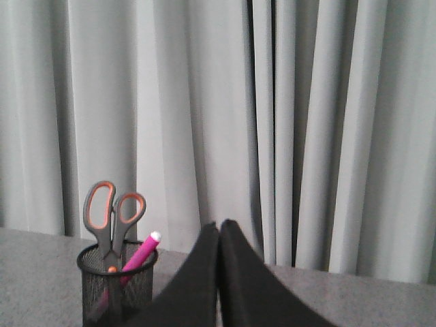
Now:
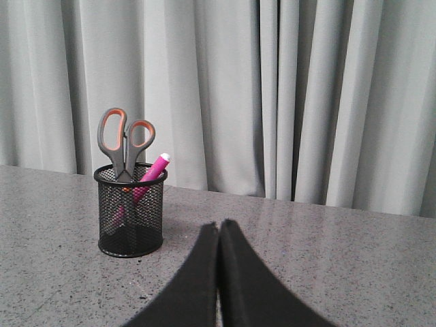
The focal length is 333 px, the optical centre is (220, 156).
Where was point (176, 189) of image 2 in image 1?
[169, 254]
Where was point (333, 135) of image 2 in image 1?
[333, 194]
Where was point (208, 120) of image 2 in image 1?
[202, 179]
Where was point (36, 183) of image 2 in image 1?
[20, 250]
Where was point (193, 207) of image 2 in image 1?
hidden
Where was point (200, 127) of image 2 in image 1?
[195, 186]
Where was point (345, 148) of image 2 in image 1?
[346, 209]
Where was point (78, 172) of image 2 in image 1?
[65, 232]
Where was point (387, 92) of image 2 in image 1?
[387, 153]
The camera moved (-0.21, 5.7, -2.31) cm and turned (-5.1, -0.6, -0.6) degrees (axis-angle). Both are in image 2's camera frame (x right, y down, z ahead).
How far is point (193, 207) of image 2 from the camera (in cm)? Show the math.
Match in image 1: hidden, so can't triangulate
Depth: about 56.5 cm
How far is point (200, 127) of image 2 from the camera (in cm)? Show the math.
Match in image 1: (195, 186)
Lens distortion: small
With the camera's turn undone = (195, 186) rotated by (5.1, 0.6, 0.6) degrees = (198, 156)
Disparity in y = 156 - 127 = 29 px
Pixels from centre = 156 - 156 = 0 px
Depth = (focal length * move down - pixels from centre * move ahead) / disparity = (333 * 5.7 - 0 * (-2.31)) / 29 = (1898.1 - 0) / 29 = 1898.1 / 29 = 65.5 cm
